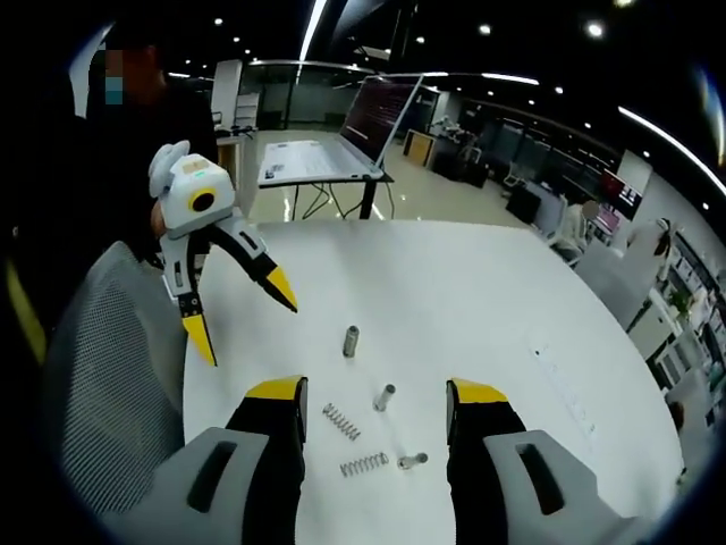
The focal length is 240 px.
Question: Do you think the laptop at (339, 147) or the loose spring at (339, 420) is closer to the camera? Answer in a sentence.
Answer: Between the laptop at (339, 147) and the loose spring at (339, 420), the one closer to the camera is the loose spring.

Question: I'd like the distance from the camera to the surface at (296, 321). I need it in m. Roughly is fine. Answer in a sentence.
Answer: Seen from the camera, the surface at (296, 321) lies at a depth of 0.3 metres.

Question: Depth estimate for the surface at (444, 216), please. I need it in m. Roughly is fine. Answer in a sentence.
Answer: The camera sees the surface at (444, 216) at a depth of 2.7 metres.

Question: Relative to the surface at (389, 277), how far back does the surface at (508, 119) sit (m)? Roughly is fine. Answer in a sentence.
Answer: The depth gap between the surface at (389, 277) and the farther surface at (508, 119) is 3.3 metres.

